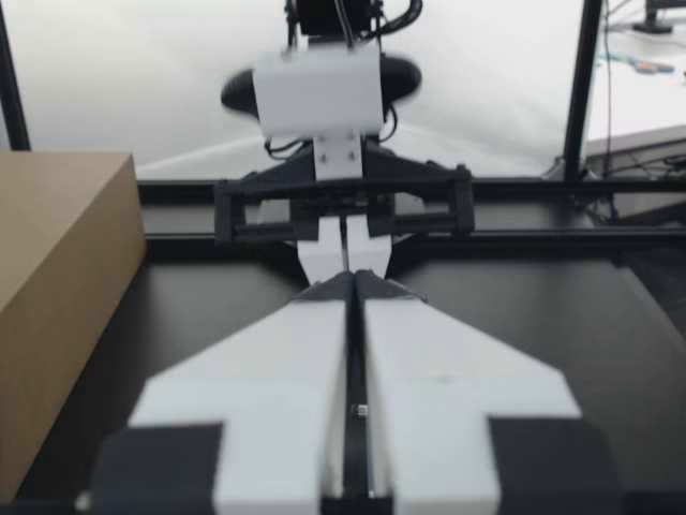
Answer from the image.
What's the camera's distance to the spot at pixel 193,75? Use a full sentence.
=> The photo places the spot at pixel 193,75 at a depth of 954 mm.
What's the camera's distance to the spot at pixel 638,177? Use a full sentence.
=> The photo places the spot at pixel 638,177 at a depth of 933 mm.
What's the camera's distance to the spot at pixel 43,324? Use a full sentence.
=> The photo places the spot at pixel 43,324 at a depth of 513 mm.
What's the camera's distance to the spot at pixel 116,184? Use a full sentence.
=> The photo places the spot at pixel 116,184 at a depth of 672 mm.
